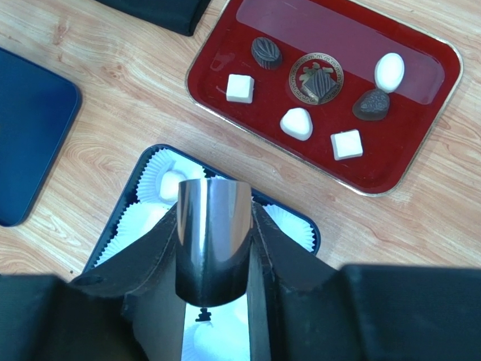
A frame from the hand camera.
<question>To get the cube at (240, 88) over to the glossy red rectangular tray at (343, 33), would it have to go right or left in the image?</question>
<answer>right</answer>
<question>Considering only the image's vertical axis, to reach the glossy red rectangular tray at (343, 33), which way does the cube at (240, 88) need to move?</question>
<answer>up</answer>
